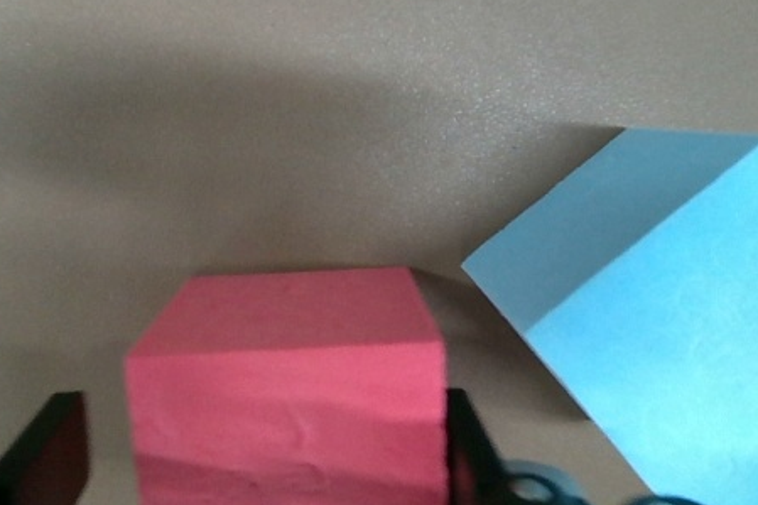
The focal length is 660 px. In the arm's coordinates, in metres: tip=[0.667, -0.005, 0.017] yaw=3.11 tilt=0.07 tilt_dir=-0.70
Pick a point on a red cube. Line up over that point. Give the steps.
Red cube: pixel (289, 404)
Going straight down, the gripper lands at: (259, 407)
Offset right in the image: about 0.010 m
Offset up in the image: about 0.018 m
Image right, in the arm's axes = (cos(yaw), sin(yaw)) = (cos(3.11), sin(3.11)) = (-1.000, 0.032)
Image up, in the arm's axes = (-sin(yaw), cos(yaw)) = (-0.032, -1.000)
Move = offset right * image right + offset up * image up = 0.010 * (-1.000, 0.032) + 0.018 * (-0.032, -1.000) = (-0.011, -0.018) m
Goal = tip + move = (0.667, -0.005) + (-0.011, -0.018) = (0.656, -0.023) m
Length of the move = sqrt((-0.011)^2 + (-0.018)^2) = 0.021 m
Lined up to begin with (within 0.02 m)? 0.021 >= 0.02, so no
